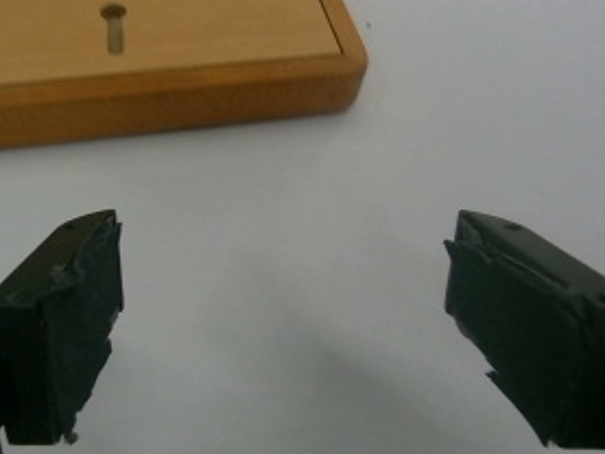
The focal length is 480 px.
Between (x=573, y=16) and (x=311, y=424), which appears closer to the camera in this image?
(x=311, y=424)

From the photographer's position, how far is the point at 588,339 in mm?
69

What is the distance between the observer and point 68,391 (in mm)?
68

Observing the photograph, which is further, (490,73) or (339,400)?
(490,73)

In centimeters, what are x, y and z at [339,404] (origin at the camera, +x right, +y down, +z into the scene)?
(1.0, 4.8, 13.1)

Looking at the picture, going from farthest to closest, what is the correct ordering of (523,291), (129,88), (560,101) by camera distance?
1. (560,101)
2. (129,88)
3. (523,291)

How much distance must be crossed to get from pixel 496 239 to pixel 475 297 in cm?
1.1

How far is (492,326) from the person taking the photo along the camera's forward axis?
0.281 ft

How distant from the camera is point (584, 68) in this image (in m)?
0.21

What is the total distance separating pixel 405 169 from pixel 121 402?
0.12m

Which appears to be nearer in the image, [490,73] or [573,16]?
[490,73]

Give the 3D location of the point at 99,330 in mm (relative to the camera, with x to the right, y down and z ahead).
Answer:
(-36, 18, 80)

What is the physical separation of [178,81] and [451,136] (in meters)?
0.10

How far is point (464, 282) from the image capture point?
0.301 feet

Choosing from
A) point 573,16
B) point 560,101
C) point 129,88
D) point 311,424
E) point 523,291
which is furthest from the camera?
point 573,16

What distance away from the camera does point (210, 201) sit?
156 millimetres

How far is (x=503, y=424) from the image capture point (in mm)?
135

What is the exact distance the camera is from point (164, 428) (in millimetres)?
120

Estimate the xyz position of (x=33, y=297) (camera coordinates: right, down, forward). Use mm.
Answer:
(-37, 10, 62)

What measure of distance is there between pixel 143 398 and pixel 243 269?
0.152 ft

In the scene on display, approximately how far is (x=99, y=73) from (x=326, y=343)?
11.3 cm

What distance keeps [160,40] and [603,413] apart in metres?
0.16

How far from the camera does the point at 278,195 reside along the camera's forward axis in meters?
0.16
